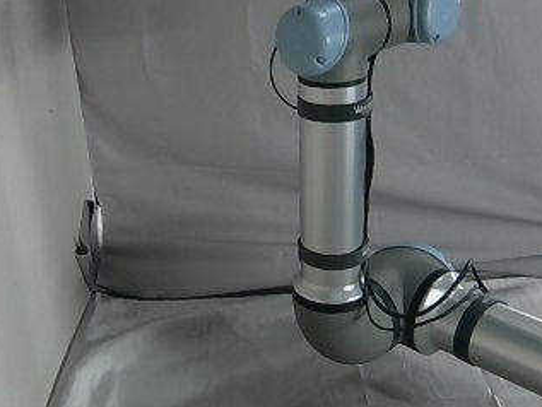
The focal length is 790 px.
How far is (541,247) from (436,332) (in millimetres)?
525

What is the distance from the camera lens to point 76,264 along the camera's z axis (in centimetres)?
126.4

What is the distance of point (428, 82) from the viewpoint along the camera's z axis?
4.398 feet

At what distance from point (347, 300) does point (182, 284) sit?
51.0 cm

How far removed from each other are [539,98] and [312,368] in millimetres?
591

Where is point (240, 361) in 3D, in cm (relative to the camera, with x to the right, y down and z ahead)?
(-4.8, 24.4, 122.5)

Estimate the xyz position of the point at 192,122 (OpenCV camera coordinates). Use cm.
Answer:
(-13.7, -14.1, 136.5)

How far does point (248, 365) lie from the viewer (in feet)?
3.990

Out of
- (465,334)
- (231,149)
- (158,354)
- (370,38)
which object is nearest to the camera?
(370,38)

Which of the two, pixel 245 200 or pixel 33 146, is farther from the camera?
pixel 245 200

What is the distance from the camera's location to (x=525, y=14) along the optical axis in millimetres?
1303

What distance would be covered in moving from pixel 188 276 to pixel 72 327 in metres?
0.257

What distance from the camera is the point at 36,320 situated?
1.033 m

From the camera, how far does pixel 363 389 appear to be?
45.81 inches

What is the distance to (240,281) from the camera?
4.612 ft

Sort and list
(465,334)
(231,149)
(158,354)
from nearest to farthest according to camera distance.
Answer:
1. (465,334)
2. (158,354)
3. (231,149)

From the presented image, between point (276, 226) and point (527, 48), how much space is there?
1.693 feet

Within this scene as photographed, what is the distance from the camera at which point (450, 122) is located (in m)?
1.364

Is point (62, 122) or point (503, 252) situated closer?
point (62, 122)

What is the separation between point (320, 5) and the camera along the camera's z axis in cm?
82.3

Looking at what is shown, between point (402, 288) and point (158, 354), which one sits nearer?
point (402, 288)

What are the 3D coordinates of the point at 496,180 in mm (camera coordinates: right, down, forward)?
(389, -40, 1403)

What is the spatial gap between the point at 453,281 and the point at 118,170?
0.642m
